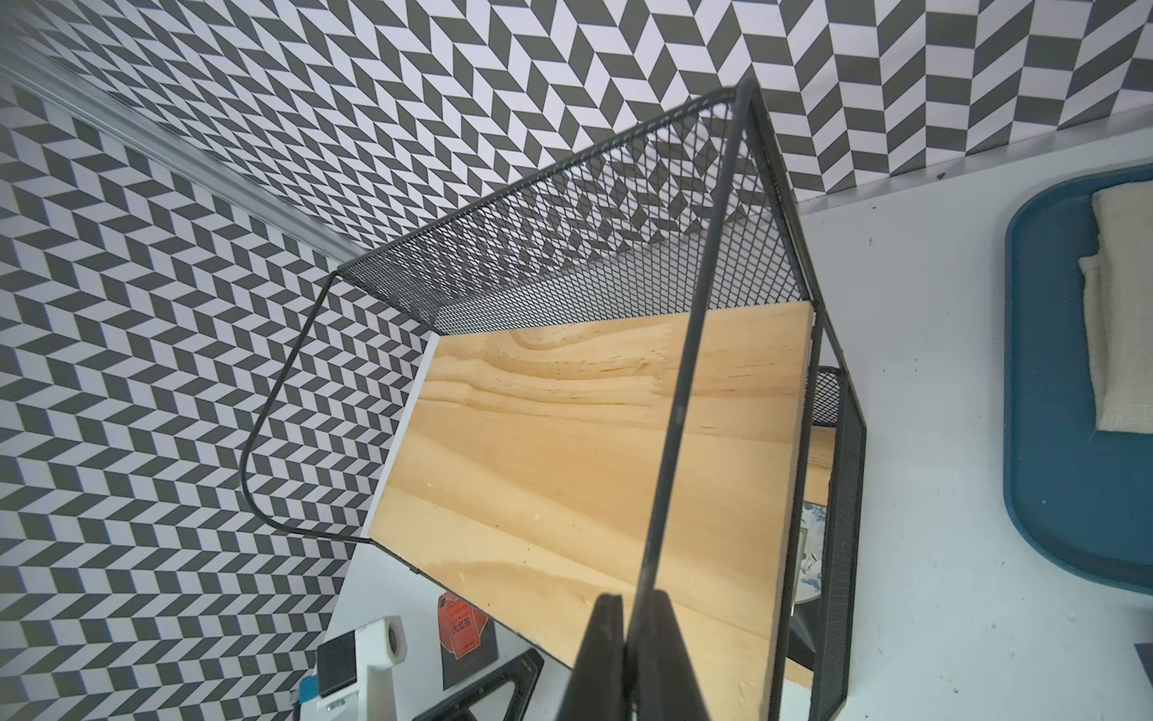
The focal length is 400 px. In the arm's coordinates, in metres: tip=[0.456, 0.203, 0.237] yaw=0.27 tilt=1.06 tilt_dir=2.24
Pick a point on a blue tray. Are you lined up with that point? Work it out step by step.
Blue tray: pixel (1071, 464)
Where the gripper would land, going straight down: (701, 604)
Offset right in the picture ~ 0.150 m
Offset up in the picture ~ 0.066 m
Picture right, in the arm's axes = (cos(yaw), sin(yaw)) = (cos(0.27), sin(0.27)) = (0.964, 0.267)
Picture up, in the arm's axes = (-sin(yaw), cos(yaw)) = (-0.267, 0.964)
Move = offset right * picture right + offset up * picture up = 0.150 * (0.964, 0.267) + 0.066 * (-0.267, 0.964) = (0.127, 0.104) m
Target = tip + move = (0.456, 0.203) + (0.127, 0.104) = (0.583, 0.307) m
Length of the move = sqrt(0.127**2 + 0.104**2) = 0.164 m
Lined up (within 0.02 m)? 0.164 >= 0.02, so no
